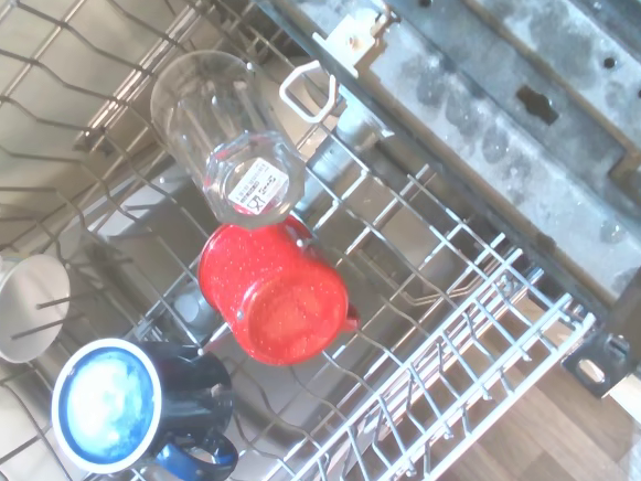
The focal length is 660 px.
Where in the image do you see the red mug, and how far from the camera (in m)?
[276,306], 0.423 m

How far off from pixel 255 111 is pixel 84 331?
10.18 inches

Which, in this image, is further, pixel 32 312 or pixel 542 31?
pixel 32 312

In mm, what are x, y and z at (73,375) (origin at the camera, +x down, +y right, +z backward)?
(90, -164, -445)

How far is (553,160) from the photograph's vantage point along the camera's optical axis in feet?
0.929

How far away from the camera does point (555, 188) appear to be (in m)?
0.288

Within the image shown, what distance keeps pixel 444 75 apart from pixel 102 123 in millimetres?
325

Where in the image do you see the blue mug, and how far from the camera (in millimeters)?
(143,412), 422 millimeters

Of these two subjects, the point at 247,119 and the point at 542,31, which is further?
the point at 247,119

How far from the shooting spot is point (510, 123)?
0.286 metres

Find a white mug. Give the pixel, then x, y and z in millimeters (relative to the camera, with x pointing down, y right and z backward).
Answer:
[10,299], at (43, -223, -484)

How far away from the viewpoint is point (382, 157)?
509 millimetres

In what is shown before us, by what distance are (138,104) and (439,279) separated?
27.6 cm

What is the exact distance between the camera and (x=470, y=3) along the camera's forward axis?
11.38 inches

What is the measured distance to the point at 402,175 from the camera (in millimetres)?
506

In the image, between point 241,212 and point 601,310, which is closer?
point 601,310

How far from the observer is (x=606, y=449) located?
1.072 meters

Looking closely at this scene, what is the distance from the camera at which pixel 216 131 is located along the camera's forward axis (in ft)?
1.396

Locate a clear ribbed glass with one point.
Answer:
[222,132]

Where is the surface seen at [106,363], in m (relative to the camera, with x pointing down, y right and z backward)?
(0.081, -0.140, -0.438)

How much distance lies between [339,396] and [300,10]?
0.325 meters
